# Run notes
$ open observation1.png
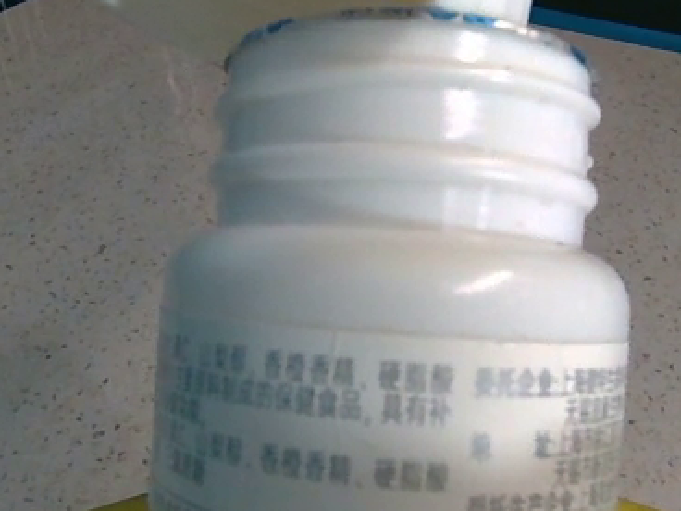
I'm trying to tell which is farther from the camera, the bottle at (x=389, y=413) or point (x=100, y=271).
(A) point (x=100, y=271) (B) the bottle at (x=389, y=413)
A
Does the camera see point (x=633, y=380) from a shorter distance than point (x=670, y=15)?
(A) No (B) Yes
B
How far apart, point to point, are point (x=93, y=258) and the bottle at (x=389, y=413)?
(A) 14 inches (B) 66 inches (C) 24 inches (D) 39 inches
A
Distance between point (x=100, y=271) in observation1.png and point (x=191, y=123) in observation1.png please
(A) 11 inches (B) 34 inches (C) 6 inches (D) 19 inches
C
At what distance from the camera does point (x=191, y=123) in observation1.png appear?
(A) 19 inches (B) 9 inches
A
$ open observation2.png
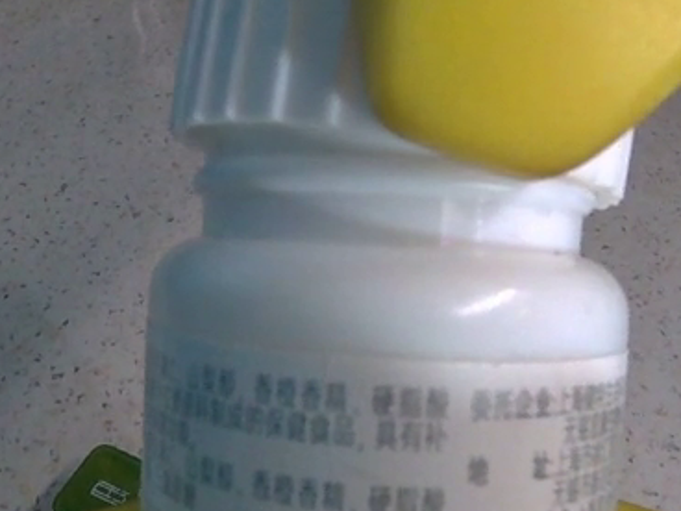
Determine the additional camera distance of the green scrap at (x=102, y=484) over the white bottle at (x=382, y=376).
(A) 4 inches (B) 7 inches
B
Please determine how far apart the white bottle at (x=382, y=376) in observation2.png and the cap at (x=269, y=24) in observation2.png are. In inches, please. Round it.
1 inch
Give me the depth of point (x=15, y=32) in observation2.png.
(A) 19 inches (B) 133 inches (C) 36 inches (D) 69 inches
A
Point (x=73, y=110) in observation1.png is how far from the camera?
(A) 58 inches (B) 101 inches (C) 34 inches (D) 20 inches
D
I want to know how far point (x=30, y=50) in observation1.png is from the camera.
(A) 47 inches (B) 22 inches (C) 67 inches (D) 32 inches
B
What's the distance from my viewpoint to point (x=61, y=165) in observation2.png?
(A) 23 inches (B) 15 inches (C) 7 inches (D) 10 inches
B
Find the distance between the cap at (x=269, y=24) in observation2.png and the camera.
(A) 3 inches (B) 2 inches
B
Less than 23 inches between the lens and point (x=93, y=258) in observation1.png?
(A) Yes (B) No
A
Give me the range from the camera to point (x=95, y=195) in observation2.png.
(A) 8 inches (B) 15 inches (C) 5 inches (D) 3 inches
B
